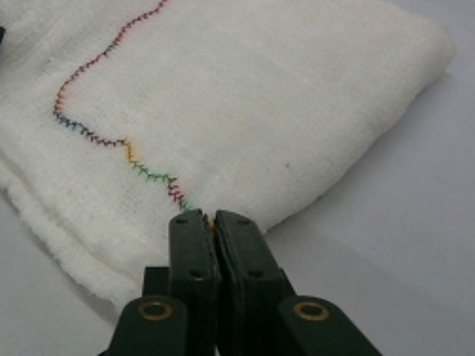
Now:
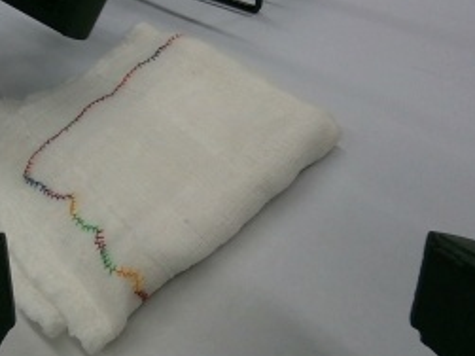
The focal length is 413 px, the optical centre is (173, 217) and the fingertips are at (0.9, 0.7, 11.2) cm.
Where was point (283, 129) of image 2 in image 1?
[393, 48]
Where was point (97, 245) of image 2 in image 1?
[172, 196]
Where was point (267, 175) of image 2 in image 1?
[379, 109]
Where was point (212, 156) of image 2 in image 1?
[306, 88]
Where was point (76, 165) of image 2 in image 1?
[127, 102]
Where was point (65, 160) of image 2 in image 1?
[109, 95]
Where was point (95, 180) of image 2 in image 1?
[156, 121]
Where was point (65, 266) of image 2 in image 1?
[133, 226]
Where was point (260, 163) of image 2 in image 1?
[369, 95]
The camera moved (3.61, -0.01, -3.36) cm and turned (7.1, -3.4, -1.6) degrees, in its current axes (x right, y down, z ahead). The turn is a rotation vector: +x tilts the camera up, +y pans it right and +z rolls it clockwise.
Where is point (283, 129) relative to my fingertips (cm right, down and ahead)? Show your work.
Match in image 1: (393, 48)
Lens distortion: small
Without the rotation = (393, 48) rotated by (-7.1, 3.4, 1.6) degrees = (420, 107)
Disparity in x = 420 − 283 = 137 px
Pixels from centre = 420 − 173 = 247 px
Depth = (focal length × move right − pixels from centre × move ahead) / disparity = (413 × 3.61 − 247 × (-3.36)) / 137 = (1490.93 − (-829.92)) / 137 = 2320.85 / 137 = 16.9 cm
Right of the camera = (x − centre x) × depth / focal length = (283 − 173) × 16.9 / 413 = 4.5 cm
Down from the camera = (y − centre y) × depth / focal length = (129 − 217) × 16.9 / 413 = -3.6 cm
From the fingertips = (right, down, depth) − fingertips = (4.5, -3.6, 16.9) − (0.9, 0.7, 11.2) = (3.6, -4.3, 5.7) cm
Would closing now pinch that exact spot? no
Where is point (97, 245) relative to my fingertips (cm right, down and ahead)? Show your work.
Match in image 1: (172, 196)
Lens distortion: small
Without the rotation = (172, 196) rotated by (-7.1, 3.4, 1.6) degrees = (196, 248)
Disparity in x = 196 − 97 = 99 px
Pixels from centre = 196 − 173 = 23 px
Depth = (focal length × move right − pixels from centre × move ahead) / disparity = (413 × 3.61 − 23 × (-3.36)) / 99 = (1490.93 − (-77.28)) / 99 = 1568.21 / 99 = 15.8 cm
Right of the camera = (x − centre x) × depth / focal length = (97 − 173) × 15.8 / 413 = -2.9 cm
Down from the camera = (y − centre y) × depth / focal length = (245 − 217) × 15.8 / 413 = 1.1 cm
From the fingertips = (right, down, depth) − fingertips = (-2.9, 1.1, 15.8) − (0.9, 0.7, 11.2) = (-3.8, 0.4, 4.6) cm
Would closing now pinch that exact spot? no
